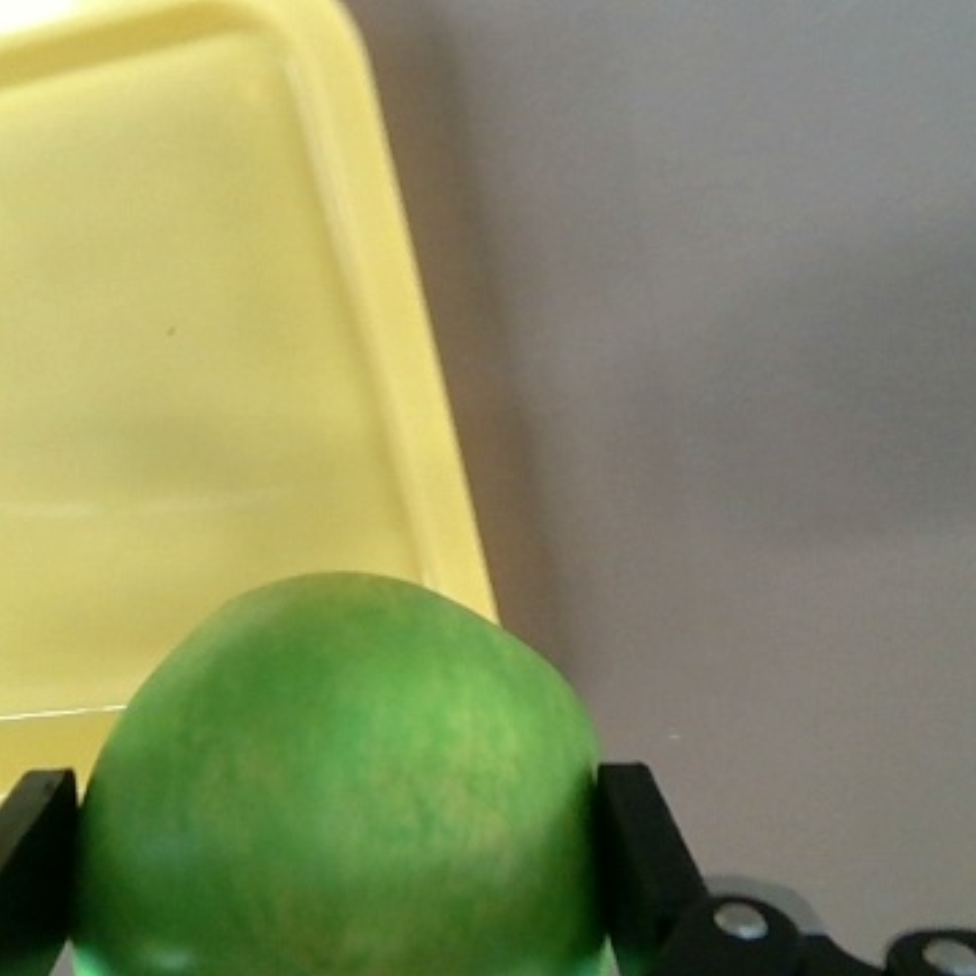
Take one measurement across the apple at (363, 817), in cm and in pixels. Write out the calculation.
True size ≈ 6.8 cm
Opposite edges: (82, 817), (588, 817)
Apparent size = 588 - 82 = 506 px
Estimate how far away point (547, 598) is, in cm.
33.9
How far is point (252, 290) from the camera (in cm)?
29.4
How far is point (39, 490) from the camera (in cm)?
33.6
